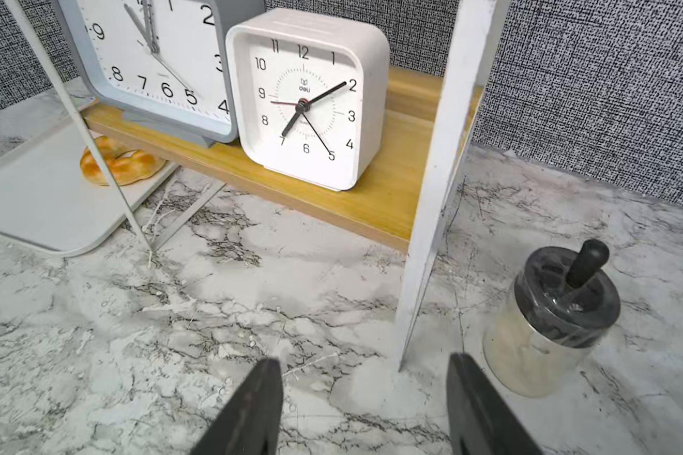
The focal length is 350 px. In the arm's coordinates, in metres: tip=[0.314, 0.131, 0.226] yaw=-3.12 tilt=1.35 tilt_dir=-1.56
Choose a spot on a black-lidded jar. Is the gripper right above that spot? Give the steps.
Black-lidded jar: pixel (558, 326)
Going straight down, the gripper lands: below the image
Gap right in the image ≈ 0.131 m
Gap up in the image ≈ 0.081 m
Image right, in the arm's axes = (cos(yaw), sin(yaw)) = (cos(-3.12), sin(-3.12)) = (-1.000, -0.022)
Image up, in the arm's axes = (-sin(yaw), cos(yaw)) = (0.022, -1.000)
Move = gap right * image right + gap up * image up = 0.131 * (-1.000, -0.022) + 0.081 * (0.022, -1.000) = (-0.129, -0.084) m
Goal = tip + move = (0.314, 0.131) + (-0.129, -0.084) = (0.185, 0.047) m
Length of the move = sqrt((-0.129)^2 + (-0.084)^2) = 0.154 m
Lined up (within 0.02 m)? 0.154 >= 0.02, so no
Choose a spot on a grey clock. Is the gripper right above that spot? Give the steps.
Grey clock: pixel (150, 40)
Going straight down, the gripper lands: below the image
Gap right in the image ≈ -0.146 m
Gap up in the image ≈ 0.191 m
Image right, in the arm's axes = (cos(yaw), sin(yaw)) = (cos(-3.12), sin(-3.12)) = (-1.000, -0.022)
Image up, in the arm's axes = (-sin(yaw), cos(yaw)) = (0.022, -1.000)
Move = gap right * image right + gap up * image up = -0.146 * (-1.000, -0.022) + 0.191 * (0.022, -1.000) = (0.150, -0.188) m
Goal = tip + move = (0.314, 0.131) + (0.150, -0.188) = (0.464, -0.057) m
Length of the move = sqrt(0.150^2 + (-0.188)^2) = 0.241 m
Lined up (within 0.02 m)? 0.241 >= 0.02, so no
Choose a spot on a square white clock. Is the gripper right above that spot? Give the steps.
Square white clock: pixel (304, 101)
Going straight down, the gripper lands: below the image
Gap right in the image ≈ -0.038 m
Gap up in the image ≈ 0.146 m
Image right, in the arm's axes = (cos(yaw), sin(yaw)) = (cos(-3.12), sin(-3.12)) = (-1.000, -0.022)
Image up, in the arm's axes = (-sin(yaw), cos(yaw)) = (0.022, -1.000)
Move = gap right * image right + gap up * image up = -0.038 * (-1.000, -0.022) + 0.146 * (0.022, -1.000) = (0.041, -0.145) m
Goal = tip + move = (0.314, 0.131) + (0.041, -0.145) = (0.355, -0.014) m
Length of the move = sqrt(0.041^2 + (-0.145)^2) = 0.151 m
Lined up (within 0.02 m)? 0.151 >= 0.02, so no
